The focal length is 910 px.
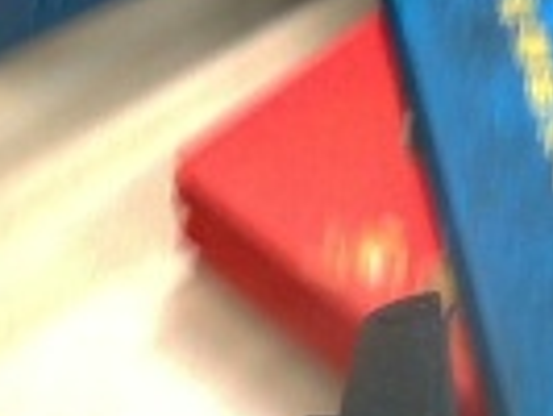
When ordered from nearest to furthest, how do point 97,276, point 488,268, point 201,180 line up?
point 488,268, point 201,180, point 97,276

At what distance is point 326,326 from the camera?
14.5 centimetres

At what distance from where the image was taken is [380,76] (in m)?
0.16

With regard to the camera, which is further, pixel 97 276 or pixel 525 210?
pixel 97 276

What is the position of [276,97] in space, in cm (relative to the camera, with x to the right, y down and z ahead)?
(0.1, -1.8, 15.9)

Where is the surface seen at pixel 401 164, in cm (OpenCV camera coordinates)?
(2.1, -0.7, 15.1)

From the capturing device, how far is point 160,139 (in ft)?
0.62

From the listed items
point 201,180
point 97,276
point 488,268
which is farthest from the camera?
point 97,276

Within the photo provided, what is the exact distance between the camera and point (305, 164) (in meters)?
0.15

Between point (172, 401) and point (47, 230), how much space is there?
0.04 m

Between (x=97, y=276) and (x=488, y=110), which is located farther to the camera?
(x=97, y=276)

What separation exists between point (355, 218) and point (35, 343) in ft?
0.20

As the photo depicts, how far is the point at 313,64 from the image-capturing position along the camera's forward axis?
164 mm

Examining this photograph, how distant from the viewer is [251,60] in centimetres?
20.4

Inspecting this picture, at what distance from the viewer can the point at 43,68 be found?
19.6 centimetres

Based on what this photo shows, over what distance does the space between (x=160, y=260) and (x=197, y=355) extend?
0.068 ft

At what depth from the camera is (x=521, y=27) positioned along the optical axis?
0.16 meters

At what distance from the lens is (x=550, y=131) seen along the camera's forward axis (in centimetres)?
14.7

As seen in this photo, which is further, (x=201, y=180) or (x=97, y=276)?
(x=97, y=276)

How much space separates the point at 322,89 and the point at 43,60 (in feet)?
0.22

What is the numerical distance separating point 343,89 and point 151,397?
0.06 metres

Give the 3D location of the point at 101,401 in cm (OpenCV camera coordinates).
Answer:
(-2.8, 3.3, 15.6)
